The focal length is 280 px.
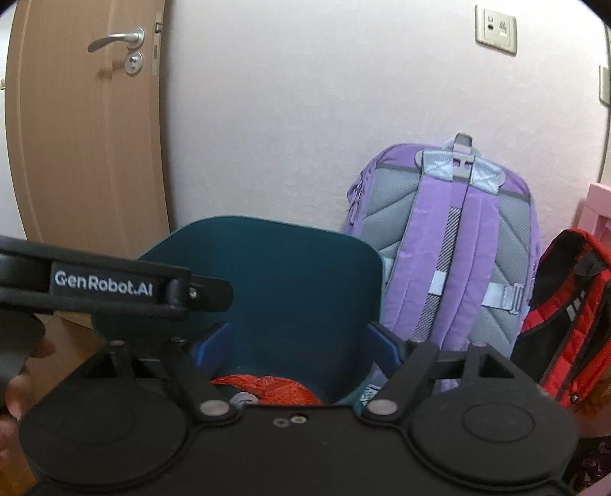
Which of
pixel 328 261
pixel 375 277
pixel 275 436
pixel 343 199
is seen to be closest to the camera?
pixel 275 436

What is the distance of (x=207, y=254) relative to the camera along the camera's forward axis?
13.11 inches

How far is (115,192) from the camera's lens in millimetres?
605

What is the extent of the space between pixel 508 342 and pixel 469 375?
15.95 inches

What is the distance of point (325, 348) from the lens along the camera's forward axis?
1.191ft

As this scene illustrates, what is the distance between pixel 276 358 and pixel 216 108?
52.8 centimetres

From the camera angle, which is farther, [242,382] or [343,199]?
[343,199]

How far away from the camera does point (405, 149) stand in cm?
40.2

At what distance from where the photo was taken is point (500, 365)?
0.069 m

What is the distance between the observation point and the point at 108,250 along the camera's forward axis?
0.705m

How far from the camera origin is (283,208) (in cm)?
61.7

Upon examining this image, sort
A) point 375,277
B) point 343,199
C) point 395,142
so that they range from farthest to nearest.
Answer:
point 343,199 > point 395,142 > point 375,277

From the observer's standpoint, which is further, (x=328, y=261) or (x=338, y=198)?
(x=338, y=198)

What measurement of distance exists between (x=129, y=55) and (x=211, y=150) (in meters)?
0.322

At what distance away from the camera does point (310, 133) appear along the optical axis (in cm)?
51.6

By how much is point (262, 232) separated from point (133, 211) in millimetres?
495

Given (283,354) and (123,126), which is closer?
(283,354)

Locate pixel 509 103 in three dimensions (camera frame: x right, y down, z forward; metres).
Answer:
(0.367, -0.275, 0.343)

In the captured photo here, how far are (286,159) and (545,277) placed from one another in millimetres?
570

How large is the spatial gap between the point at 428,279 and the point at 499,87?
1.220 feet

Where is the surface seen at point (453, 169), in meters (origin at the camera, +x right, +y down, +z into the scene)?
(0.228, -0.135, 0.370)

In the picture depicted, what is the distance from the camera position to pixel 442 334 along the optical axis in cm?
36.5

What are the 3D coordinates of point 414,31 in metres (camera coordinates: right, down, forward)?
(0.197, -0.400, 0.349)
